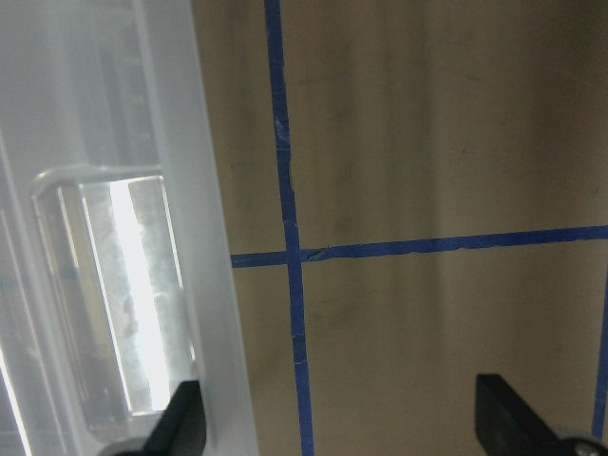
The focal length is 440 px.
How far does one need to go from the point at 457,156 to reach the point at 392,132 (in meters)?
0.049

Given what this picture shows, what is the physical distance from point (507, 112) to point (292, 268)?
0.185 m

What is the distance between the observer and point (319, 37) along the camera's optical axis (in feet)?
0.944

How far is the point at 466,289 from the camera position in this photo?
1.083 ft

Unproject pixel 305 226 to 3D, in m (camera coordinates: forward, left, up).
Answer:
(0.316, 0.000, 0.001)

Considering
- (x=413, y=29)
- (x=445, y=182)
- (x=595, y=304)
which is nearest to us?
(x=413, y=29)

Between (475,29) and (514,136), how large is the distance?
76 mm

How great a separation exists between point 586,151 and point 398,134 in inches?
5.26

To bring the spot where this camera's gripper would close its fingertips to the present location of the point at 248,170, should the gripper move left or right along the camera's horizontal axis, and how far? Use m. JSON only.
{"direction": "left", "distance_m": 0.052}

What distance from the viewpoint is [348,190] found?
311 mm

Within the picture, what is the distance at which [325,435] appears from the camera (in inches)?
14.02

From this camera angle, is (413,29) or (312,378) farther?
(312,378)

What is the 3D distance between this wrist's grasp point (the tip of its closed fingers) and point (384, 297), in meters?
0.176

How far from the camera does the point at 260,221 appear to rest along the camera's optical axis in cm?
31.5

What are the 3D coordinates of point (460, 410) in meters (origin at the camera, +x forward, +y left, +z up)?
(0.354, -0.124, -0.147)

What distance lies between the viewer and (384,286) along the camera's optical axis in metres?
0.328

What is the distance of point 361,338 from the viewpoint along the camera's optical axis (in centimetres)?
33.7

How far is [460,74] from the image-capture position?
295 millimetres

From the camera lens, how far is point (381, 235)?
0.319 metres

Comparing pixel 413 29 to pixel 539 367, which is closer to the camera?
pixel 413 29

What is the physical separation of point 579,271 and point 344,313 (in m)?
0.178

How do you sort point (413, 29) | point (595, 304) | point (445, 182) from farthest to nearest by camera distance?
point (595, 304) → point (445, 182) → point (413, 29)

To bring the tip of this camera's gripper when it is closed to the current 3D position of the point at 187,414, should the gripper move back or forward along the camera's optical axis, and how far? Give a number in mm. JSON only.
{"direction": "back", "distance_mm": 36}

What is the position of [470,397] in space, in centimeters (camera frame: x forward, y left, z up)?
(35.1, -13.1, -13.5)

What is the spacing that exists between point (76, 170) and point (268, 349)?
0.184 meters

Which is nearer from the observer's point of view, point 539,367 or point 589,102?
point 589,102

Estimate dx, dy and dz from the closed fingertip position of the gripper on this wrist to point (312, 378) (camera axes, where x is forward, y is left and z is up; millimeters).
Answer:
(184, 7, -60)
